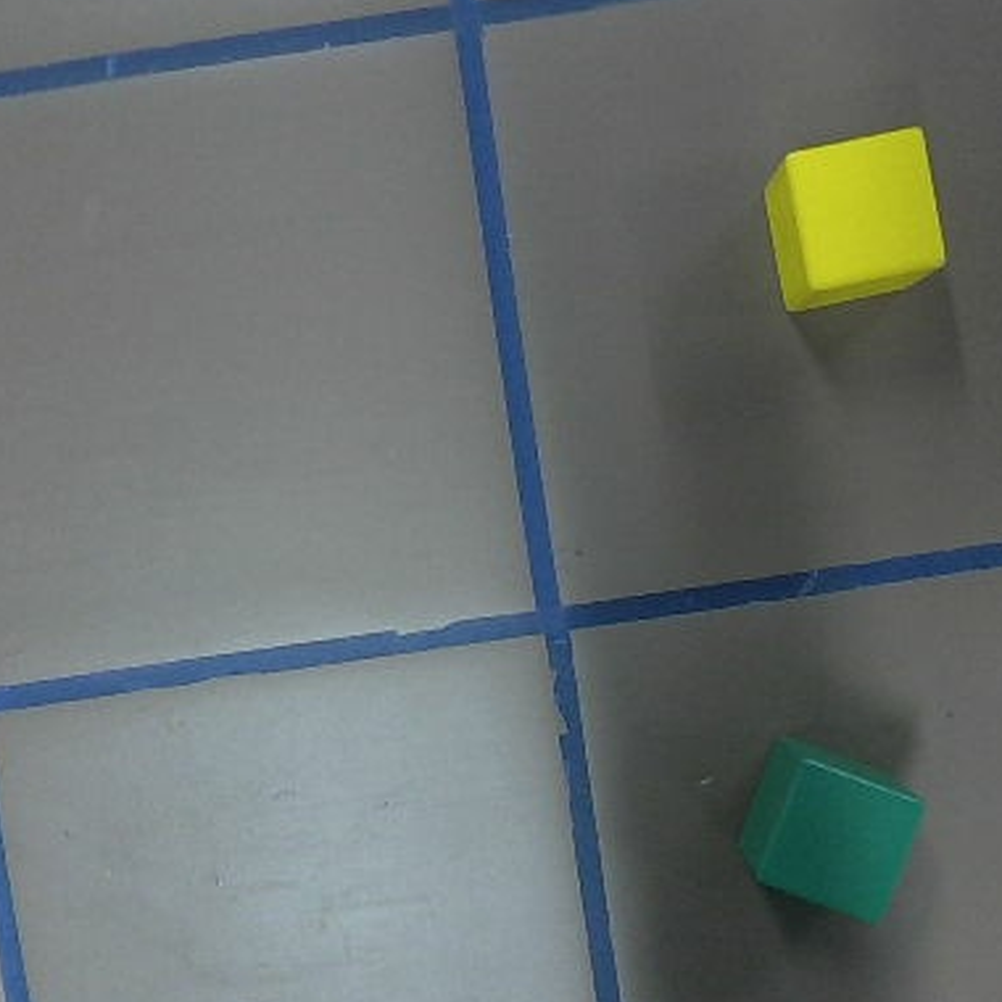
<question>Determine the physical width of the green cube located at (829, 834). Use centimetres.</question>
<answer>6.0 centimetres</answer>
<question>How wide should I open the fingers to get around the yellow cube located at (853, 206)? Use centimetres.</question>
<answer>5.8 centimetres</answer>
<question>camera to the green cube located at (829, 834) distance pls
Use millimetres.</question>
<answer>446 millimetres</answer>
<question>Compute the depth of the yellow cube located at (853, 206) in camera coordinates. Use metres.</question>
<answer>0.433 metres</answer>
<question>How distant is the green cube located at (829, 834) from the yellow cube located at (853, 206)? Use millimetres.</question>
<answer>226 millimetres</answer>
